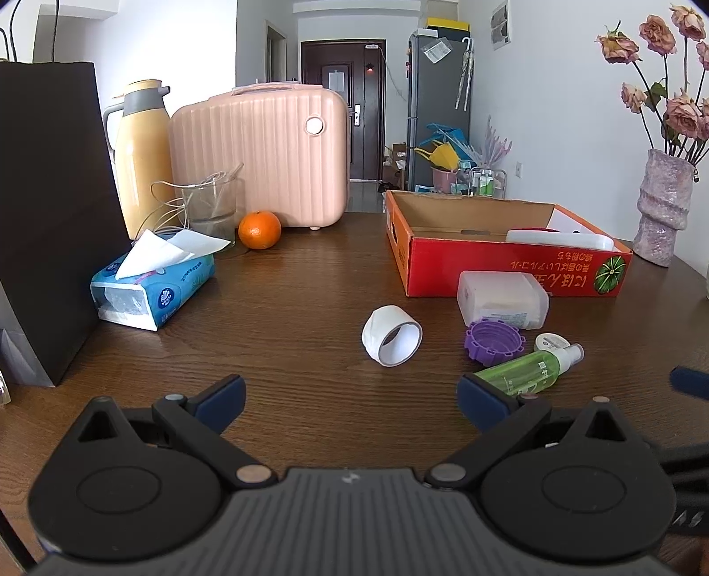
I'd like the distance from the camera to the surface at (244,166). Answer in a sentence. It's 0.482 meters away.
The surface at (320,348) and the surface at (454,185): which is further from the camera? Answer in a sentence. The surface at (454,185), it's more distant.
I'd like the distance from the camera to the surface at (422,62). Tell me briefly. About 2.409 meters from the camera.
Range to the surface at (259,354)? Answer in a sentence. That's 0.276 meters.
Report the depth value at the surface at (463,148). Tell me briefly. Approximately 2.158 meters.
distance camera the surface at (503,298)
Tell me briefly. Approximately 0.293 meters.
